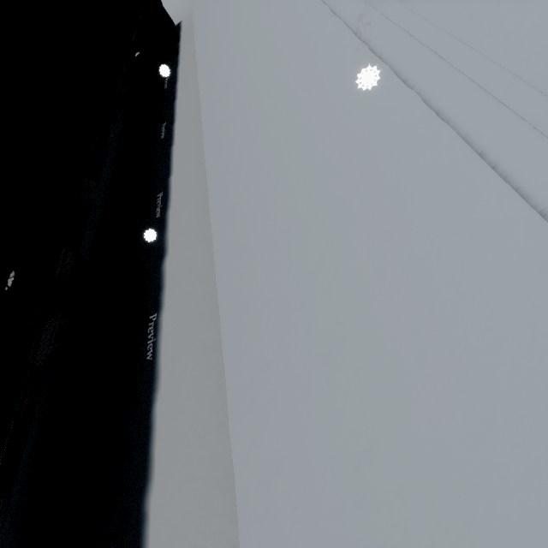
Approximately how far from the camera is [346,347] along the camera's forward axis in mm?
1951

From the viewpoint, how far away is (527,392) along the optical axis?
143cm

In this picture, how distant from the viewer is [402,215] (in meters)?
2.17

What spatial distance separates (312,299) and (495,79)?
267 centimetres

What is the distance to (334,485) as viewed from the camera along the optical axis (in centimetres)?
165

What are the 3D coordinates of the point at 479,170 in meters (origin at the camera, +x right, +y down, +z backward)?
(1.53, -0.77, -2.04)

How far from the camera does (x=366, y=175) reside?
2.51 meters

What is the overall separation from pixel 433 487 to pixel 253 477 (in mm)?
1101

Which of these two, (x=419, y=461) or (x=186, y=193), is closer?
(x=419, y=461)

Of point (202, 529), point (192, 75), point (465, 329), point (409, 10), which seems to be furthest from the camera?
point (192, 75)

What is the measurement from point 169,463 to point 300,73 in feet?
16.3

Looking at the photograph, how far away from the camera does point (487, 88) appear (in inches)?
99.4

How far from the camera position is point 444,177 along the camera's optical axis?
2.14m

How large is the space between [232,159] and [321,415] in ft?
10.5

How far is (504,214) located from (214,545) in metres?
3.32

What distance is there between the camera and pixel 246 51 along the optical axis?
4.96 meters

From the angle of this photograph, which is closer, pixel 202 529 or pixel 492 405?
pixel 492 405

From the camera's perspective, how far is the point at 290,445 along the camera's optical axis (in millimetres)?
1847

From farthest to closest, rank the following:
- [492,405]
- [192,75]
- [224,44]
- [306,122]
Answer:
[192,75]
[224,44]
[306,122]
[492,405]

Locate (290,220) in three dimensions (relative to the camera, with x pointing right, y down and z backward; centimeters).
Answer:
(17, -53, -272)

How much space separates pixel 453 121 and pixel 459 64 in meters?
1.07

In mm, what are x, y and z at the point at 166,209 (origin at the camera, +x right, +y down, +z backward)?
(-1895, -1140, -4832)

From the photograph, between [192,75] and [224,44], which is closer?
[224,44]
